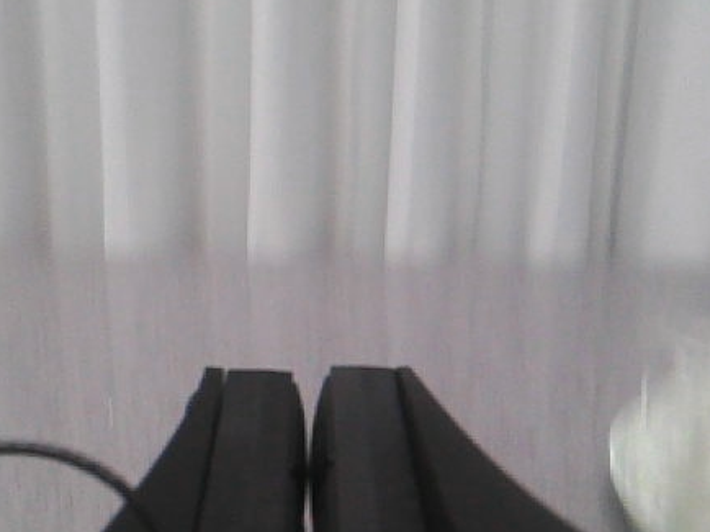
Prompt: I'd like the distance from the camera to pixel (558, 46). Round it.
Response: 27 inches

Prompt: How far away from the viewer does pixel (576, 92) sit? Round it.
Response: 27 inches

Prompt: is pixel (431, 509) behind pixel (118, 135) depth-wise
(Y/N)
Response: N

Prompt: What is the depth value of pixel (58, 49)? Round it.
Response: 27 inches

Prompt: Along the viewing direction, how far away is pixel (25, 189)? Round it.
Response: 28 inches

Prompt: How much distance separates the camera from pixel (195, 82)? Round it.
Response: 28 inches

